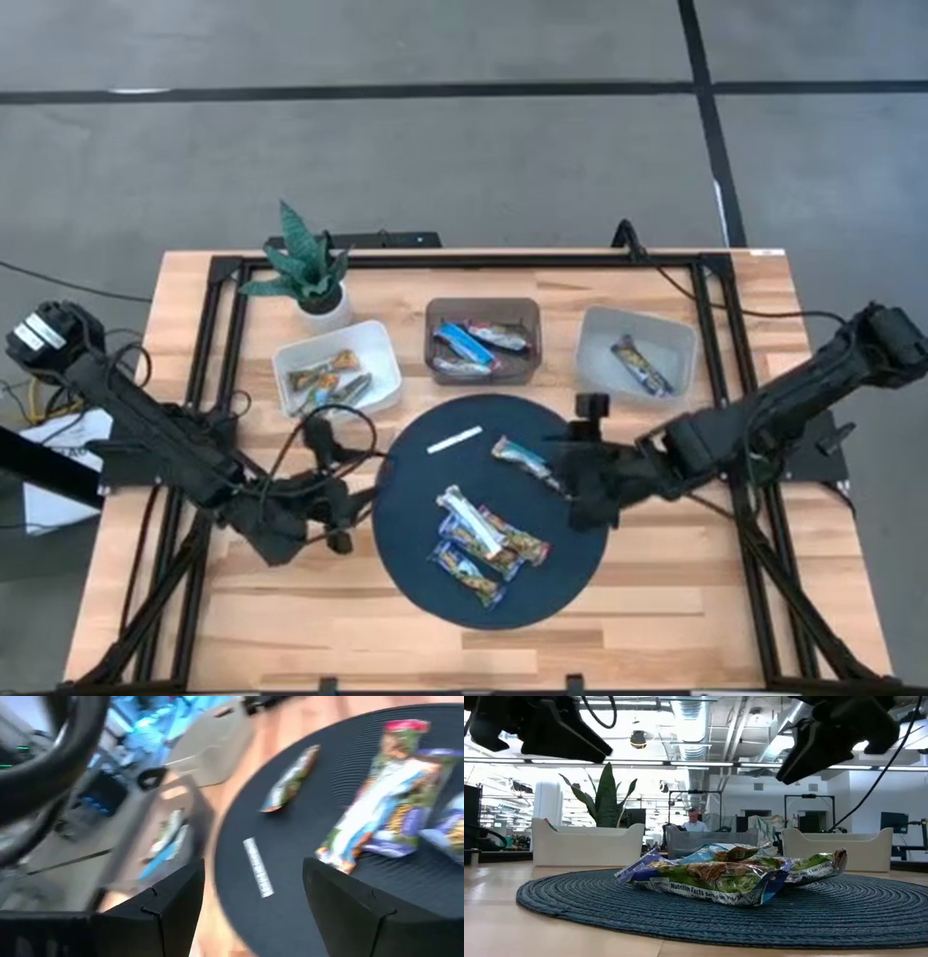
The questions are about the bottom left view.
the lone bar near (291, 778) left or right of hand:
right
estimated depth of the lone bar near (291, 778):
13.6 inches
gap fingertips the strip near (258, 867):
7.8 inches
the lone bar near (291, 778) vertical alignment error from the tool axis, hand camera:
0.3 inches up
